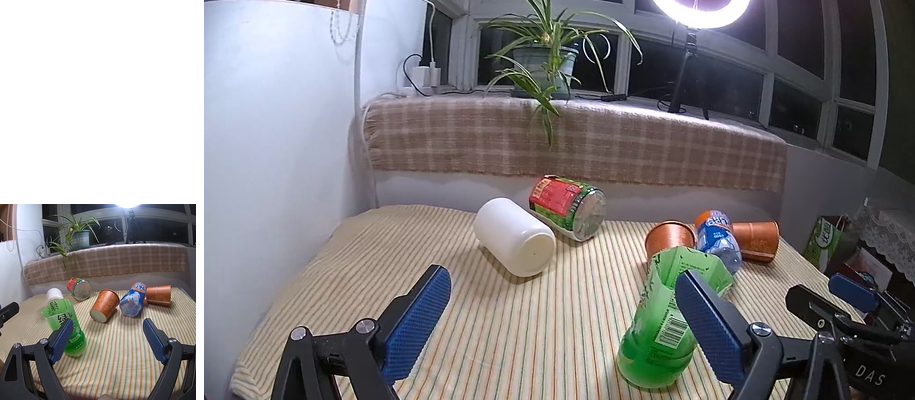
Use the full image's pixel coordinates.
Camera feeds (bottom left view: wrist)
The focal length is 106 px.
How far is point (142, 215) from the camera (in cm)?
93.0
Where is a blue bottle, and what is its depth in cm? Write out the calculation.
Position in the image: (134, 301)
Edge pixels: (122, 296), (143, 302)
Apparent size = sqrt((143 - 122)^2 + (302 - 296)^2) = 22 px
Real size ≈ 6.2 cm
Distance = focal length * real size / apparent size = 106 * 6.2 / 22 = 29.9 cm
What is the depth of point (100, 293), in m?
0.327
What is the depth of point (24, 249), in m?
0.503
